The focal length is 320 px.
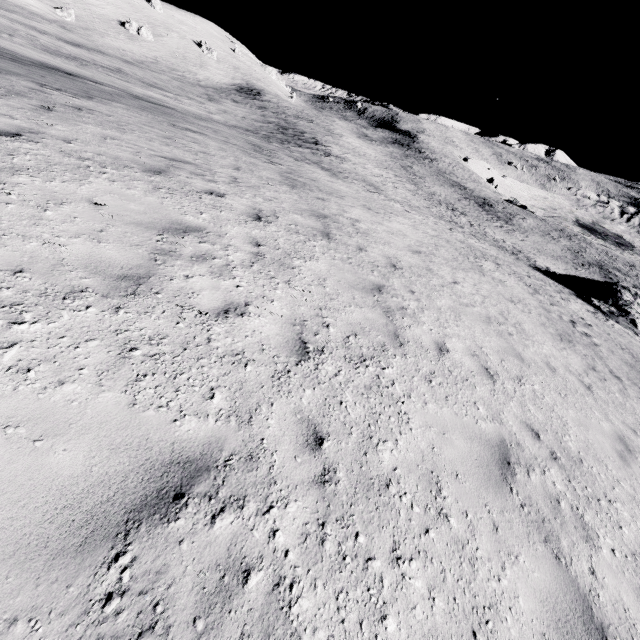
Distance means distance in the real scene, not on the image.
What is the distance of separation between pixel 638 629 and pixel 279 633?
3787 mm

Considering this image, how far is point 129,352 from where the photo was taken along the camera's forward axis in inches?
120

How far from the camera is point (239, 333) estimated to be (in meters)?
4.01

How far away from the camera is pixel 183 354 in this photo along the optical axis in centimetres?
335

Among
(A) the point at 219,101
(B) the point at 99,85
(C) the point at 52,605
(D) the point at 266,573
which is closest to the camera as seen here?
(C) the point at 52,605

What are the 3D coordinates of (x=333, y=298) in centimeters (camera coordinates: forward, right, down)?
(596, 25, -40)

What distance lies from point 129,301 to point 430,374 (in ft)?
14.7

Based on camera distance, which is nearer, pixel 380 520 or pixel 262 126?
pixel 380 520

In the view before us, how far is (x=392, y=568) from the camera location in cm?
261

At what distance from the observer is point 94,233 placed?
163 inches

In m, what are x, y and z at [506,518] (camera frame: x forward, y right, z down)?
(3.57, 2.08, 2.22)

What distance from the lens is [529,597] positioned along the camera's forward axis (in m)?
2.95

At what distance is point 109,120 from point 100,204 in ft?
19.3

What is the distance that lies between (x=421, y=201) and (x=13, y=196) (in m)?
41.9

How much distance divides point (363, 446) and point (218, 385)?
168cm

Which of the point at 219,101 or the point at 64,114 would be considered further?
the point at 219,101

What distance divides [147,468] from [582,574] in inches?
178

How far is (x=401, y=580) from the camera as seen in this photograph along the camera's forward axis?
2572mm

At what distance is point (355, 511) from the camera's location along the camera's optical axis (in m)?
2.85

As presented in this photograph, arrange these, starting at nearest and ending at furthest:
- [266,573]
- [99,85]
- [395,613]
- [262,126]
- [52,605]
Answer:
[52,605] < [266,573] < [395,613] < [99,85] < [262,126]

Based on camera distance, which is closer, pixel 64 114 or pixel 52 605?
pixel 52 605

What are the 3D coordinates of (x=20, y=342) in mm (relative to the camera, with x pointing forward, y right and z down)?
(2670, -2499, 188)

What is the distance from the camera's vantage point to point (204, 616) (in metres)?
1.92
